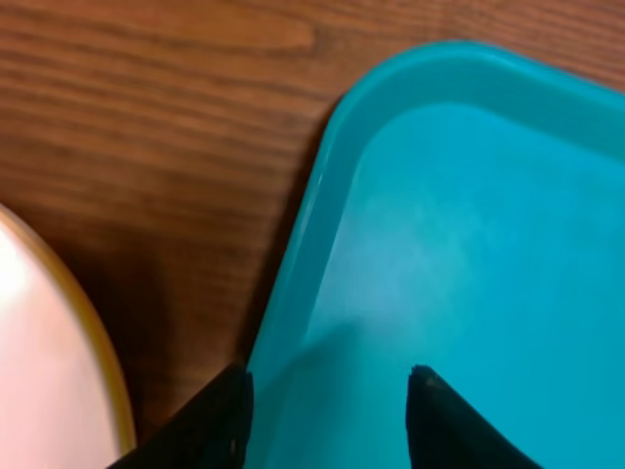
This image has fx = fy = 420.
<question>How far laterally do the gripper fingers have to travel to be aligned with the tray seen at (514, 255)? I need it in centimetres. Digits only. Positive means left.</question>
<answer>-7</answer>
<question>How far must you still advance to be level with the tray seen at (514, 255)? I need it in centimetres. Digits only.</question>
<answer>6</answer>
